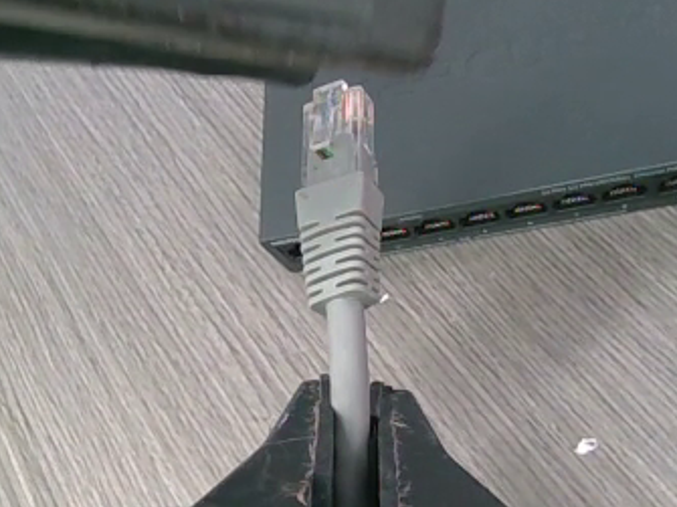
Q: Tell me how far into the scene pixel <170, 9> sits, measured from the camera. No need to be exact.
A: 94 millimetres
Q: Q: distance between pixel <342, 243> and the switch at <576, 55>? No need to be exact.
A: 147 millimetres
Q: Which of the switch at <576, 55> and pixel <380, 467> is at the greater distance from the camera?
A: the switch at <576, 55>
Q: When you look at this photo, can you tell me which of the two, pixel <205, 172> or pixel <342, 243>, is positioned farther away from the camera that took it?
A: pixel <205, 172>
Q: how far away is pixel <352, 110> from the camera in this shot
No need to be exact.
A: 143 millimetres
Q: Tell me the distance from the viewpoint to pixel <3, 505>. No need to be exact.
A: 282 millimetres
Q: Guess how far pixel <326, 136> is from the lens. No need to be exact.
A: 142 millimetres
